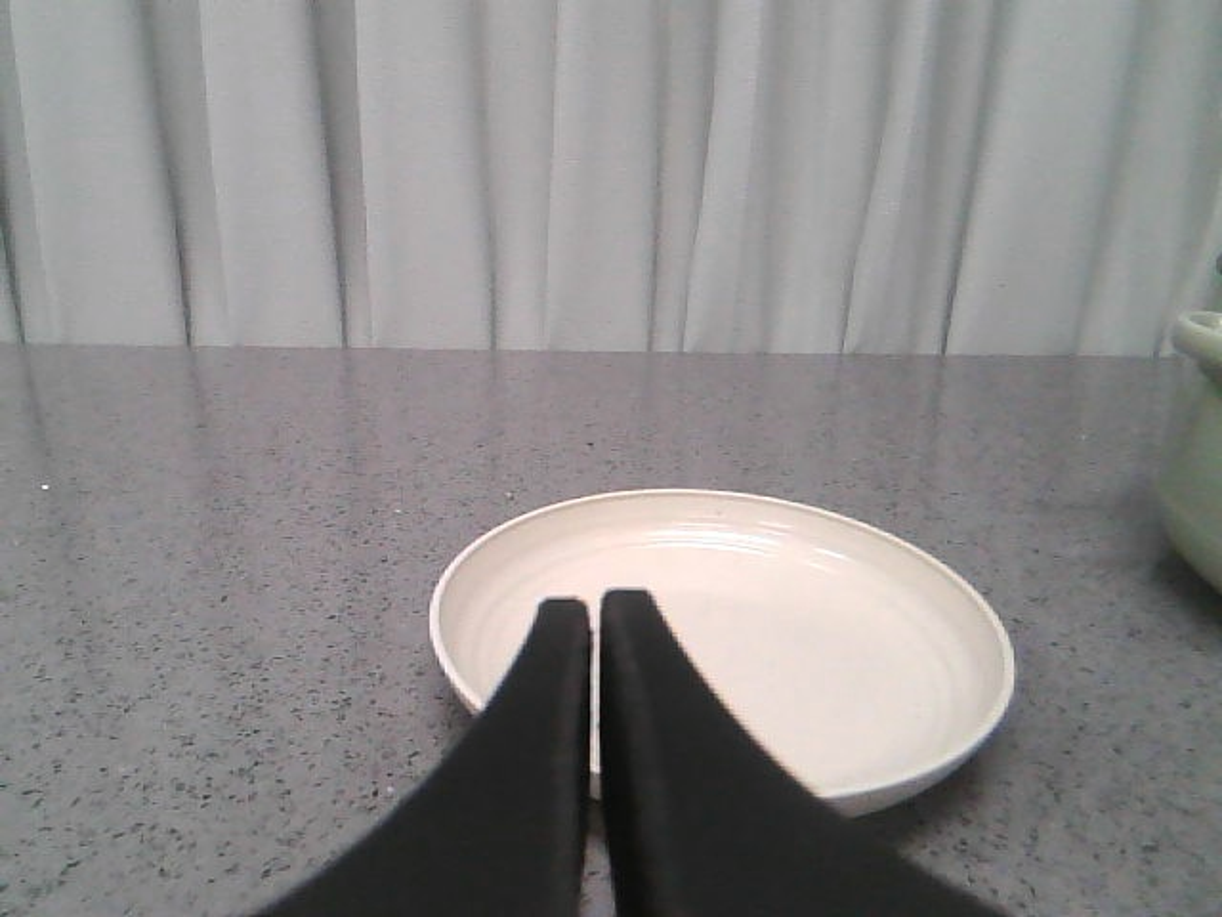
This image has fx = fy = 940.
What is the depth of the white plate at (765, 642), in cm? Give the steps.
Actual span ≈ 19.6 cm
Opposite edges: (457, 557), (1002, 708)
Span in the image = sqrt((1002 - 457)^2 + (708 - 557)^2) = 566 px
Depth = focal length * actual span / span in the image = 940 * 19.6 / 566 = 32.6 cm
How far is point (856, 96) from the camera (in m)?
0.723
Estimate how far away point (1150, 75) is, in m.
0.729
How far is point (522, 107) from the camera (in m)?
0.726
